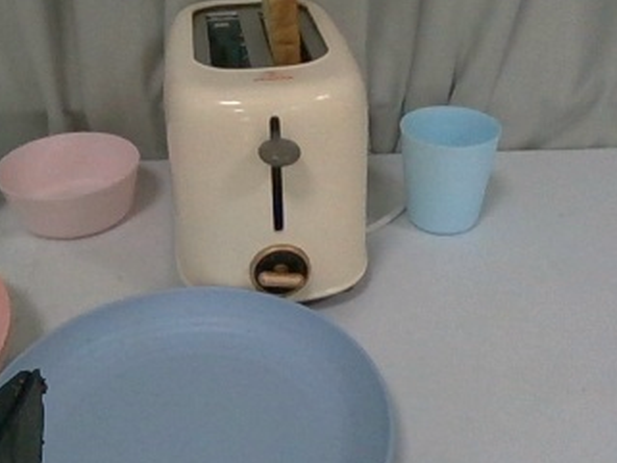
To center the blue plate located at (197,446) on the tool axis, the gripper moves 4.6 cm left and 26.1 cm down.
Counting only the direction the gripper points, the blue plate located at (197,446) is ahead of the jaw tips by 22.5 cm.
